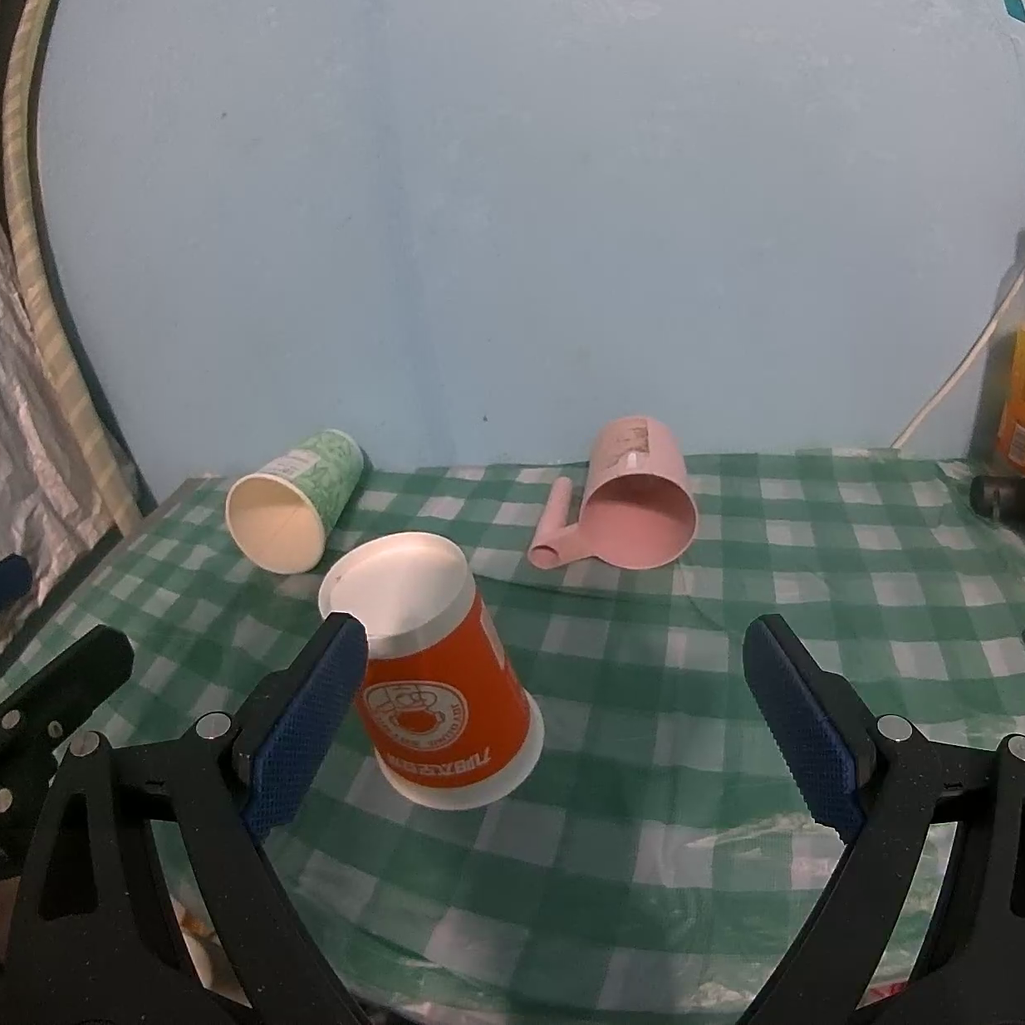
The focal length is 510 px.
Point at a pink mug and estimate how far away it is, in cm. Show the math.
Pixel: (640, 512)
Opposite edges: (612, 421), (612, 565)
Apparent size = 565 - 421 = 144 px
Actual size ~ 10.0 cm
Depth = focal length * actual size / apparent size = 510 * 10.0 / 144 = 35.4 cm
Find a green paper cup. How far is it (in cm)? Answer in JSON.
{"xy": [284, 509], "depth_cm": 38.4}
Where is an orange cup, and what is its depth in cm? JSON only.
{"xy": [454, 730], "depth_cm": 17.6}
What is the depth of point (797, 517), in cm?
35.3
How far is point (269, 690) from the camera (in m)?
0.076
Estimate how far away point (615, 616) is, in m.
0.294
